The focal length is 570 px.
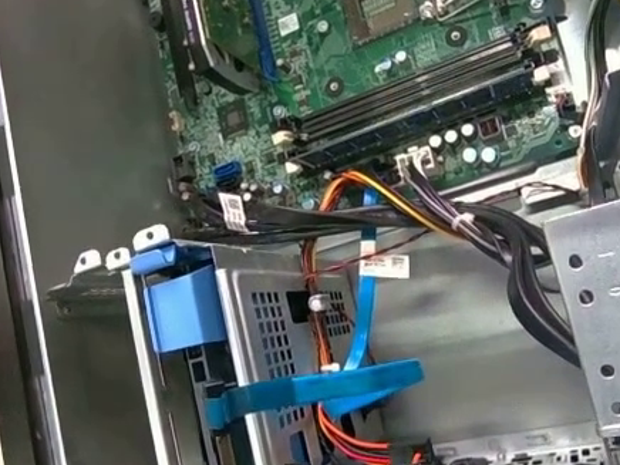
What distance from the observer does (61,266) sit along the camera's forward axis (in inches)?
9.87

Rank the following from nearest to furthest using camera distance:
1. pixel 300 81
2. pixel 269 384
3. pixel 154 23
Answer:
1. pixel 269 384
2. pixel 300 81
3. pixel 154 23

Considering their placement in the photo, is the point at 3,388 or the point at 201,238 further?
the point at 201,238

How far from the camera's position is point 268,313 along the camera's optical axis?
0.793 ft

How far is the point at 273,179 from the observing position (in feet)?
1.178

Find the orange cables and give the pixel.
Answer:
[347,444]

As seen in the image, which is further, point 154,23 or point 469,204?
point 154,23

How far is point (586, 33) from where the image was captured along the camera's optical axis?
0.288 metres

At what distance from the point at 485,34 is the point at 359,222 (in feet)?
0.428

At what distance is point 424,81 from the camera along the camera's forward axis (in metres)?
0.318

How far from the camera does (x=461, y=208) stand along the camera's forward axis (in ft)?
0.850

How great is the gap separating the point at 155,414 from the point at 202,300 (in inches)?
1.92

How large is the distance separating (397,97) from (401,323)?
0.430 feet

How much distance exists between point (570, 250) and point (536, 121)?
16.5 centimetres

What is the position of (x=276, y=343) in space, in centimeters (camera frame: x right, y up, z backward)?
(-1.4, -4.8, -24.1)

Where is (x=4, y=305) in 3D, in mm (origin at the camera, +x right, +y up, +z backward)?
(-124, -29, -227)

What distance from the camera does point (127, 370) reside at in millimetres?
291

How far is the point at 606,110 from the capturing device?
187mm
